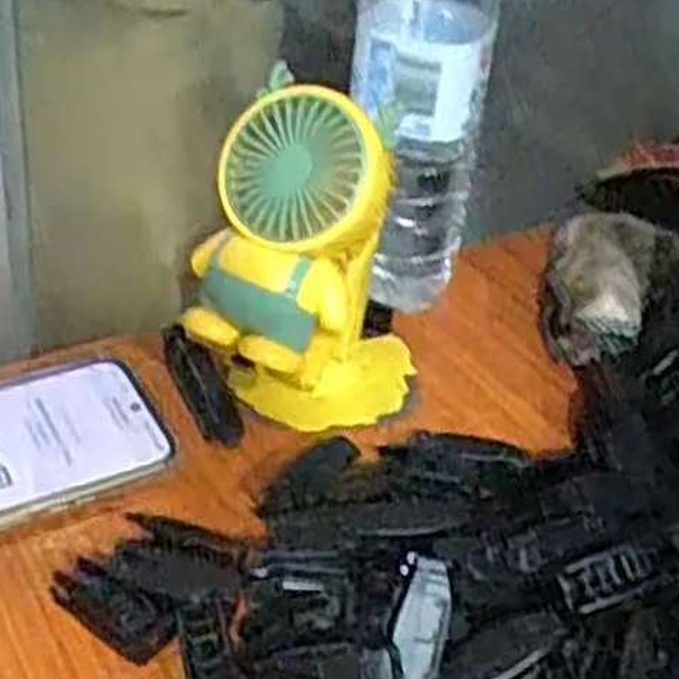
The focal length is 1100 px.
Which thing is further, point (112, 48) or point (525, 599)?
point (112, 48)

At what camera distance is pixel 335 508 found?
16.95 inches

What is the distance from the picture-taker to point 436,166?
0.528 metres

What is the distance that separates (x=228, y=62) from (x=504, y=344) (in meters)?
0.349

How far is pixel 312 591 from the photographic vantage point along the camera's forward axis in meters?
0.389

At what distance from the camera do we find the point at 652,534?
1.318ft

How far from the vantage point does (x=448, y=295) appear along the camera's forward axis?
0.598 m

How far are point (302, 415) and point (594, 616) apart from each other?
0.173m

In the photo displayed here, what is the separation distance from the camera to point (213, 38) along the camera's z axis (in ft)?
2.564

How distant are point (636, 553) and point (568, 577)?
30 millimetres

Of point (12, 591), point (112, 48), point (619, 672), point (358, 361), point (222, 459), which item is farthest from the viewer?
point (112, 48)

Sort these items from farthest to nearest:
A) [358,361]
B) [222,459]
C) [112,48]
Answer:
1. [112,48]
2. [358,361]
3. [222,459]

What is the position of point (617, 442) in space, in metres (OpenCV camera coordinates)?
(0.115, 0.042, 0.461)

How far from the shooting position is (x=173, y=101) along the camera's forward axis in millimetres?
783

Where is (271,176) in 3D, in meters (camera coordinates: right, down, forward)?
(-0.027, -0.064, 0.426)

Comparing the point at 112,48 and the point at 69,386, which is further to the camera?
the point at 112,48

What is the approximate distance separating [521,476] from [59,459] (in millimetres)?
188

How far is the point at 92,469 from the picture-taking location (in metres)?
0.441

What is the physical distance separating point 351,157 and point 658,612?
0.190 meters

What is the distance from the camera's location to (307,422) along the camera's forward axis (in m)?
0.501

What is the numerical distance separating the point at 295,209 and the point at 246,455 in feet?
0.383

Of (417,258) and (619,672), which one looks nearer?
(619,672)

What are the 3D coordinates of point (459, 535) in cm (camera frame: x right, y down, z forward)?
(4.3, 7.0, 40.2)
